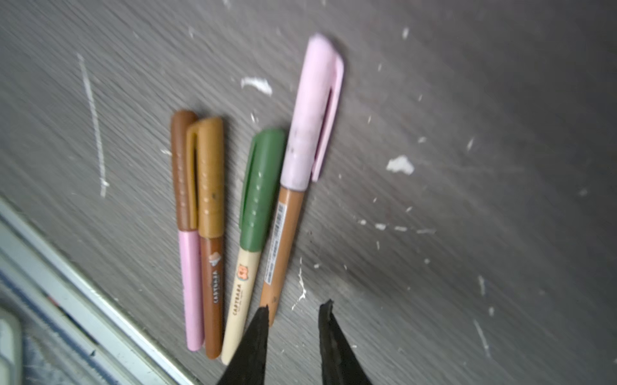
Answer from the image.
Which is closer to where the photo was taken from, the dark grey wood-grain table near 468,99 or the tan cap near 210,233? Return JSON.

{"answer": "dark grey wood-grain table"}

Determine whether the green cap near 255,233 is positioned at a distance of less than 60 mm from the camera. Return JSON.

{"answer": false}

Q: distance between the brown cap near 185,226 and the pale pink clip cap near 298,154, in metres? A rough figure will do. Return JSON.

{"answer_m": 0.07}

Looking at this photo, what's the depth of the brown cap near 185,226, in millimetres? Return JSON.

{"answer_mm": 116}

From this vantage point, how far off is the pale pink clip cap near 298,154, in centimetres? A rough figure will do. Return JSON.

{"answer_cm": 10}

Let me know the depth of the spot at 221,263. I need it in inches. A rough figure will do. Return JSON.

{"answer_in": 5}

